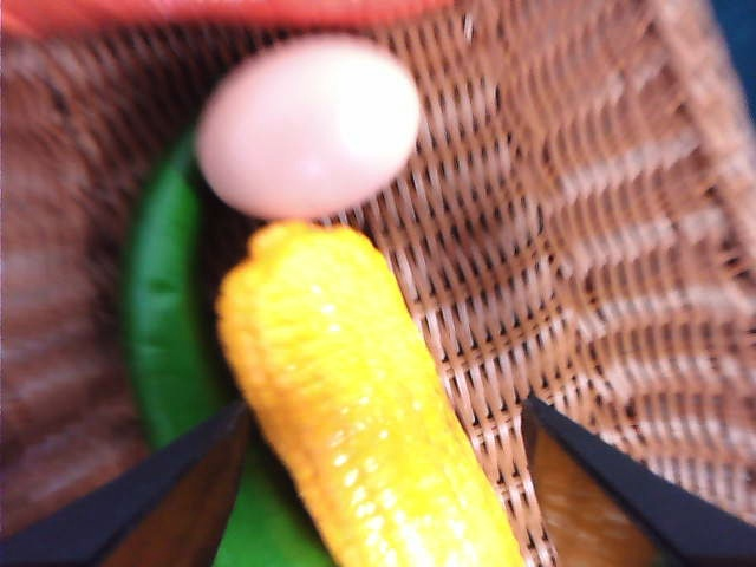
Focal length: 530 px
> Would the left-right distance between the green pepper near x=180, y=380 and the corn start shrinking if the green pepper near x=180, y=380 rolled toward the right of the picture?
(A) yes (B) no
A
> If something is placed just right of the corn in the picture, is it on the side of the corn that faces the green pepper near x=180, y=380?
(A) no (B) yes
A
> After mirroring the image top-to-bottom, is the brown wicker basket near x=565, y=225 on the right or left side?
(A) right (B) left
A
